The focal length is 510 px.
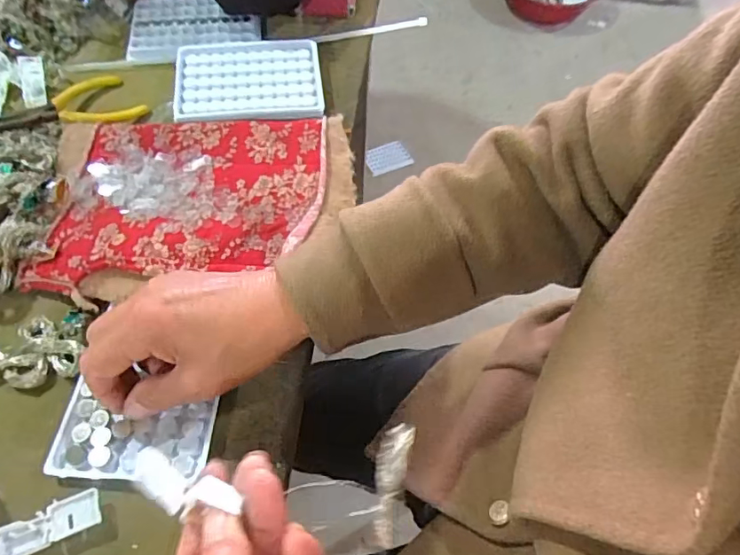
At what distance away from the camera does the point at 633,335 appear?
218mm

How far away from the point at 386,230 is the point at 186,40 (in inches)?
13.59

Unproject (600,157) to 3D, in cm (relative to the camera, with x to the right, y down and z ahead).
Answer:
(12.3, -6.4, 27.3)

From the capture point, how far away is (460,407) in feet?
1.50

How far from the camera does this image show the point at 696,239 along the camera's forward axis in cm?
19.6

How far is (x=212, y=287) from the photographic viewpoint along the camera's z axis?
29.0 cm

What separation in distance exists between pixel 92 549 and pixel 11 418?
0.10 meters

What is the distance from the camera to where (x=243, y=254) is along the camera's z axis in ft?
1.22

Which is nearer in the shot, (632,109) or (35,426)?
(632,109)

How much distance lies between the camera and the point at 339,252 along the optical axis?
0.29 m

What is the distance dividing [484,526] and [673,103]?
26.0 cm

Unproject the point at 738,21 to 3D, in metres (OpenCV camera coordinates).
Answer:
(0.155, -0.108, 0.215)

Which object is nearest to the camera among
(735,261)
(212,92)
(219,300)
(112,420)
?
(735,261)

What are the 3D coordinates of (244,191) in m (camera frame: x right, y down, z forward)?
(-0.098, -0.067, 0.400)

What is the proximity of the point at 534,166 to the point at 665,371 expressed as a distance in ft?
0.48

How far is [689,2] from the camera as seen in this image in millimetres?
1742

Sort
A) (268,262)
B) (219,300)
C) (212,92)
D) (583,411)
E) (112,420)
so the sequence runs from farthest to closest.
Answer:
(212,92)
(268,262)
(112,420)
(219,300)
(583,411)

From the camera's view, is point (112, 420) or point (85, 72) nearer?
point (112, 420)

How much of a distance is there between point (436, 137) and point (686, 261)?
1.39 m

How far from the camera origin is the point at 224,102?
1.476 feet

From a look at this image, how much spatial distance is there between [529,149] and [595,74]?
5.231ft

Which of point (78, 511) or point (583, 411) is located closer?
point (583, 411)

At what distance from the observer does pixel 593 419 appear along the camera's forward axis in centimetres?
23.8
